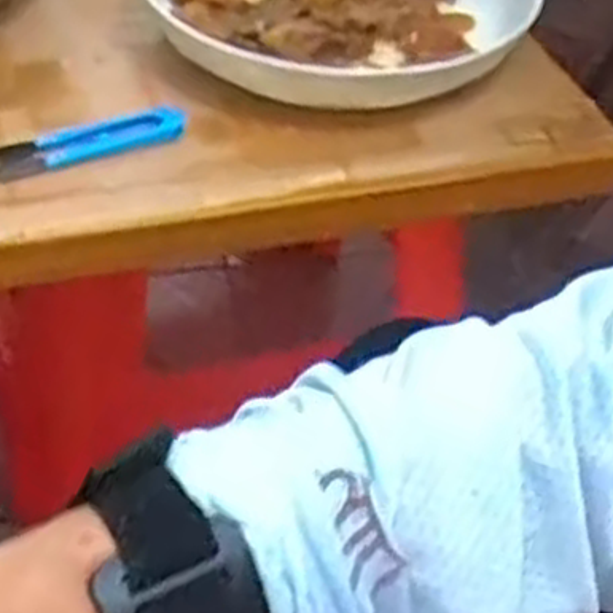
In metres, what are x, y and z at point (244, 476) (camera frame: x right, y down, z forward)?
(-0.014, 0.039, 0.268)

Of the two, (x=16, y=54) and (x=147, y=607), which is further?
(x=16, y=54)

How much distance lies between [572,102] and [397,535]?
1.241ft

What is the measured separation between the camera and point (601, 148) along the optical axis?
1.916 ft

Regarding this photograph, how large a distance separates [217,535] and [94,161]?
30.7 cm

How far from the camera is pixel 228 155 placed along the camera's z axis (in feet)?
1.836

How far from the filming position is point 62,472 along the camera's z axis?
1008 mm

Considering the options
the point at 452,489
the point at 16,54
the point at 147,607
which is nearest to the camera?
the point at 147,607

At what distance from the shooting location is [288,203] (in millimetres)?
539

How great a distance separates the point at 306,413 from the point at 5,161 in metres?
0.297

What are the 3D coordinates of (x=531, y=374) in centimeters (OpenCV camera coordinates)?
(5.5, 1.7, 29.6)

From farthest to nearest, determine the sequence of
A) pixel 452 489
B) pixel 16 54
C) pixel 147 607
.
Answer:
pixel 16 54 → pixel 452 489 → pixel 147 607

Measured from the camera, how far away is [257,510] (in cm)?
26.4

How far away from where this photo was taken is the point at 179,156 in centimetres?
55.3

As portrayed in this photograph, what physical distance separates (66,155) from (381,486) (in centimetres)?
30.8

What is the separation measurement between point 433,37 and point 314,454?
386 mm

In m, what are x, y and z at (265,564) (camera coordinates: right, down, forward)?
(-0.009, 0.057, 0.262)

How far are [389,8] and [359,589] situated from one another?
41.7 cm

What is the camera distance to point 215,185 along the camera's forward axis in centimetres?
54.4

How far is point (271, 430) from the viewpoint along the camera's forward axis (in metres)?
0.280

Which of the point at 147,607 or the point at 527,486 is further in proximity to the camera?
the point at 527,486

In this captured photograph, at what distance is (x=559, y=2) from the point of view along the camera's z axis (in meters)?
1.974
